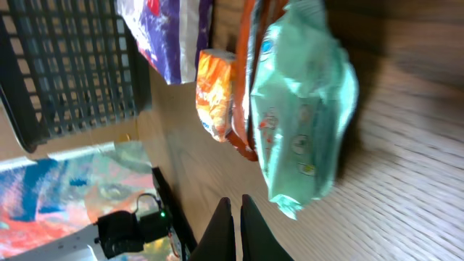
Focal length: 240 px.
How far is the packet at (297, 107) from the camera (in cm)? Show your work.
Physical size ≈ 5.0 cm
Edge pixels: (250, 97), (350, 118)
Size in pixels = sqrt((350 - 250)^2 + (118 - 97)^2) = 102 px
Distance from the camera = focal length * physical size / size in pixels = 240 * 5.0 / 102 = 11.8 cm
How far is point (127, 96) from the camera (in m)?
0.575
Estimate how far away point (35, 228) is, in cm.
98.6
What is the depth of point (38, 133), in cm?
50.3
